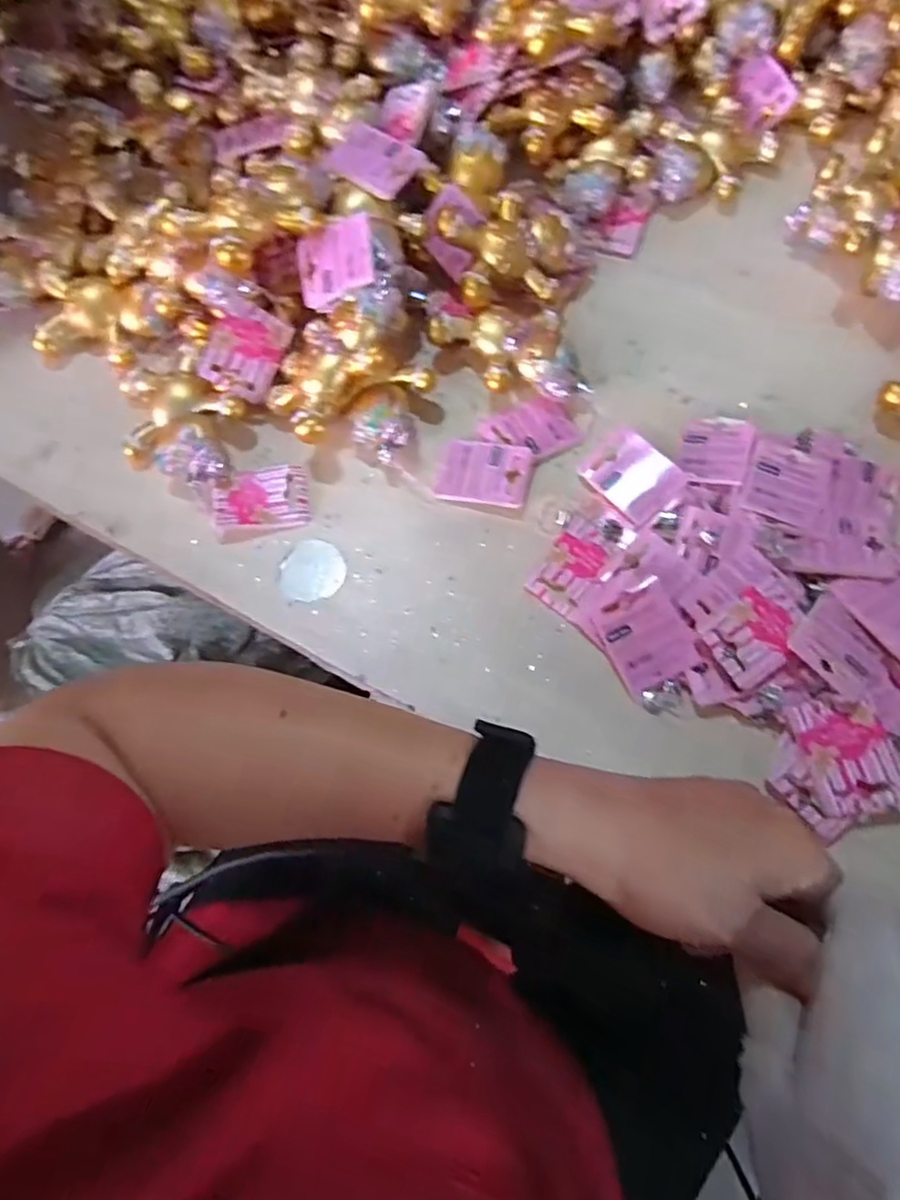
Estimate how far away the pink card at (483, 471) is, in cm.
44.1
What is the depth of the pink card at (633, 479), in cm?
43.0
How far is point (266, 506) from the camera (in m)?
0.435
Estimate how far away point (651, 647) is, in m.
0.387
